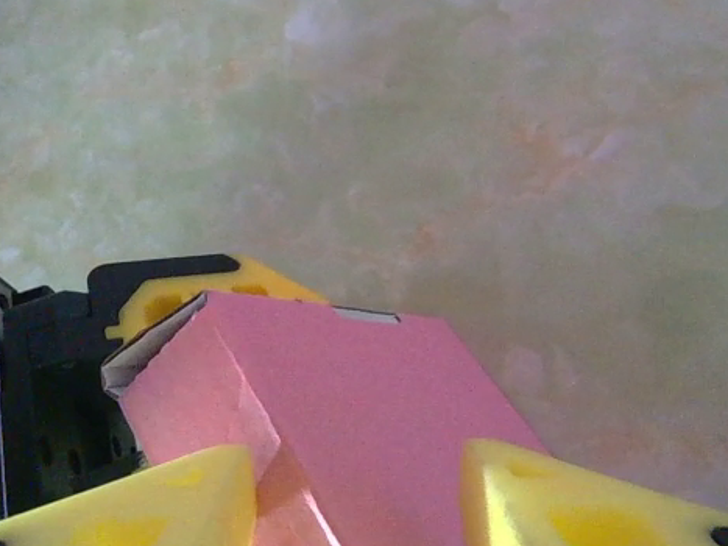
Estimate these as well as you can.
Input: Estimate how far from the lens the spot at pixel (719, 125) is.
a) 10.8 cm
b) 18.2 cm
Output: b
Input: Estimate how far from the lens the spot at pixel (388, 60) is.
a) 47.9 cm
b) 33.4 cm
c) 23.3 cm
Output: c
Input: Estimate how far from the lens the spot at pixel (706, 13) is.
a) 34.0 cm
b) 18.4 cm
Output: b
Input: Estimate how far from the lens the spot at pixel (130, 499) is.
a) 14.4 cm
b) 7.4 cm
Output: b
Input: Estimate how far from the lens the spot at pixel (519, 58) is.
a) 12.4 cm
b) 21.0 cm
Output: b
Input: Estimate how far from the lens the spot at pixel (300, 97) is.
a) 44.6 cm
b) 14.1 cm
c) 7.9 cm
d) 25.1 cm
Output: d
